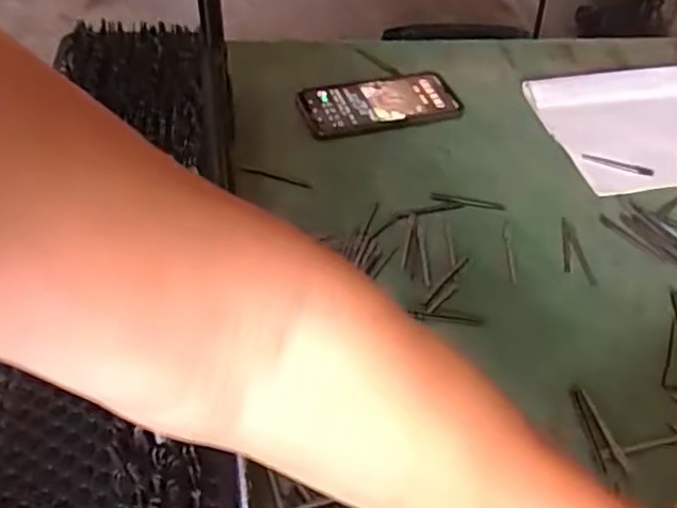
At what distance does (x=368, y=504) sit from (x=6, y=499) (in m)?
0.18

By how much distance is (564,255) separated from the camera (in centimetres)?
55.0

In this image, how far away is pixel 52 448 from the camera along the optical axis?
1.089 ft

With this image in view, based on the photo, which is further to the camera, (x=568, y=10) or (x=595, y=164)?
(x=568, y=10)

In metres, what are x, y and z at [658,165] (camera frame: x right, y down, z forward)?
(0.311, -0.086, 0.630)

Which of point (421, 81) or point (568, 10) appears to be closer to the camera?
point (421, 81)

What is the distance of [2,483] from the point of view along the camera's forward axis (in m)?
0.32

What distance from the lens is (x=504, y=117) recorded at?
28.36 inches

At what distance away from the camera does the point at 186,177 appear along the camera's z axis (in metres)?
0.21

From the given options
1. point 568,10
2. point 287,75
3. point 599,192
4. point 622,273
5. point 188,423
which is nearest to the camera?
point 188,423

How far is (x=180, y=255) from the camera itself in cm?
19.4

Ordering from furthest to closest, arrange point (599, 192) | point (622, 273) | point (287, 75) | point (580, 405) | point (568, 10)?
point (568, 10) > point (287, 75) > point (599, 192) > point (622, 273) > point (580, 405)

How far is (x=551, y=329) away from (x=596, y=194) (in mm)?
173

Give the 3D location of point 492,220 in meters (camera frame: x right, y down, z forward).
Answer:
(0.135, -0.030, 0.573)

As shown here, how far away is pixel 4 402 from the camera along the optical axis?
34.8 cm

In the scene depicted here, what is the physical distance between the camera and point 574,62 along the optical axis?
750 millimetres

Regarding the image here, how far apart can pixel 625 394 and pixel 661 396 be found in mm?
25

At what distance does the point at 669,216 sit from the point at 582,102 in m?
0.18

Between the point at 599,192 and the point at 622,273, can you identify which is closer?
the point at 622,273

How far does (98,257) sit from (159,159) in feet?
0.14

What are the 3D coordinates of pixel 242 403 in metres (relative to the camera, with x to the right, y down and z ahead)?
(-0.032, 0.049, 0.217)

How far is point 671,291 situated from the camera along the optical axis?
516 millimetres
